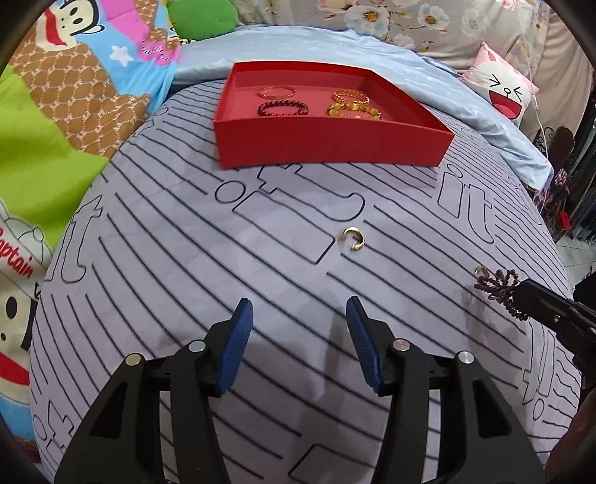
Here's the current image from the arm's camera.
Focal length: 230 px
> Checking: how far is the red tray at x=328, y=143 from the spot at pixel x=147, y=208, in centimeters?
They're about 16.4 centimeters apart.
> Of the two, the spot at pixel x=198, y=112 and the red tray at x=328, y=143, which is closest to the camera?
Going with the red tray at x=328, y=143.
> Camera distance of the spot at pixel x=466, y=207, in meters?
0.197 meters, roughly.
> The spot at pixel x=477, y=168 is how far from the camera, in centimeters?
That's 25.1 centimeters.
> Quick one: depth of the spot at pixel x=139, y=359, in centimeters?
6.2 centimeters.
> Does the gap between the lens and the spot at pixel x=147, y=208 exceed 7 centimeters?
Yes
